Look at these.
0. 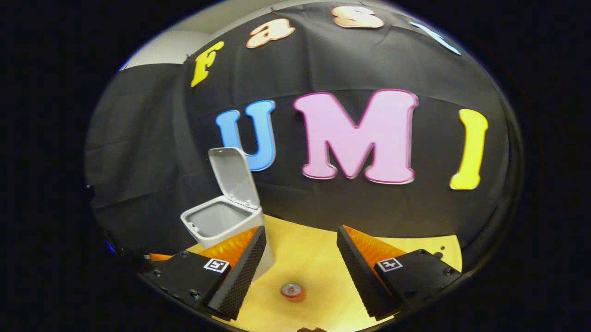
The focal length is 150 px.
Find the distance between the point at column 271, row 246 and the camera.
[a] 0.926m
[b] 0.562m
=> b
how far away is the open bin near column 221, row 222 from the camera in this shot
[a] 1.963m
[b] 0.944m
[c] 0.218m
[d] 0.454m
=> d
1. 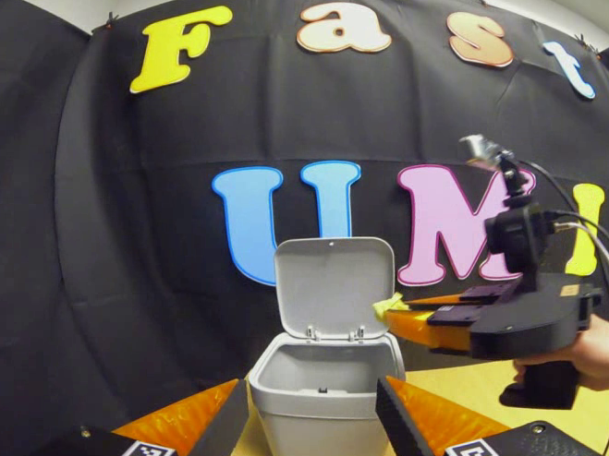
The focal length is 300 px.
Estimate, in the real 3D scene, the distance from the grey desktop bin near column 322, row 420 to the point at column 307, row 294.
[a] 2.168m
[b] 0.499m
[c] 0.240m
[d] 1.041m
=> c
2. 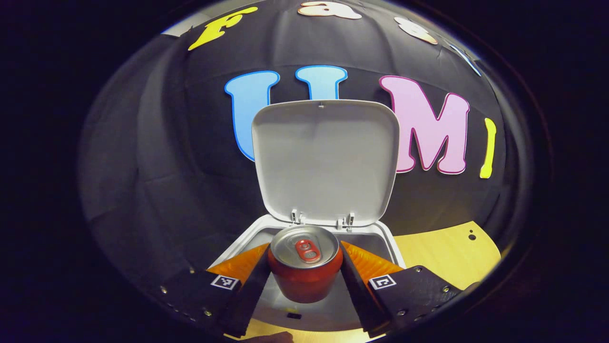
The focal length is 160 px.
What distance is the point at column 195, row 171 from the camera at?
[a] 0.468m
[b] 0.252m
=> a
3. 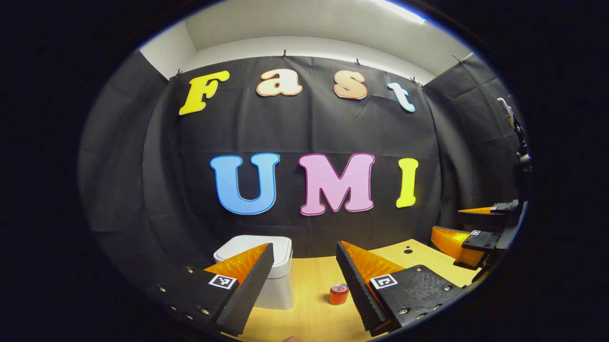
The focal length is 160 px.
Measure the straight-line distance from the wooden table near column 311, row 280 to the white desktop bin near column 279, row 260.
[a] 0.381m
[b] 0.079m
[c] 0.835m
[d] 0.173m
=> a
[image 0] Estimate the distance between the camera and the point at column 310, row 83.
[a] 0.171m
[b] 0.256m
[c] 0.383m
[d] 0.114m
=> c
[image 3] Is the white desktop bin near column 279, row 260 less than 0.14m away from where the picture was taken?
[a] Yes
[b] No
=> b
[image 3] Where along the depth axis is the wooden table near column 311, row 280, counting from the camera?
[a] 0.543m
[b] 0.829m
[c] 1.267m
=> a
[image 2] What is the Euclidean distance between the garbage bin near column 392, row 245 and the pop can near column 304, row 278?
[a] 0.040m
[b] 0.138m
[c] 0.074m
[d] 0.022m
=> b
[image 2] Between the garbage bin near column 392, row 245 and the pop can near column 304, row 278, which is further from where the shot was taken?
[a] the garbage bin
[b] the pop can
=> a
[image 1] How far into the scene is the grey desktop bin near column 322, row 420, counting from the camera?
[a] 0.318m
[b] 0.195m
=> a
